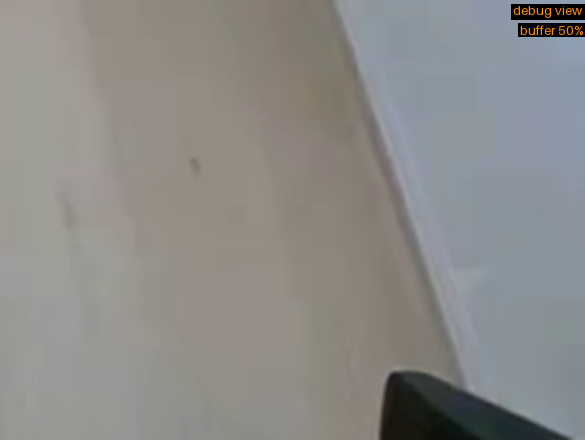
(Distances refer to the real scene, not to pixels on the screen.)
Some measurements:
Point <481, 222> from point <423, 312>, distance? 0.9 in
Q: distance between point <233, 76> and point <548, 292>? 2.7 in
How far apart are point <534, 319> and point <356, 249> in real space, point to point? 1.3 in
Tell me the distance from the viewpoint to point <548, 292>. 7.1 in
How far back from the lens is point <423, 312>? 6.7 in
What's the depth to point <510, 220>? 7.3 in
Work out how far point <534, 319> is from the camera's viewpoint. 6.9 in
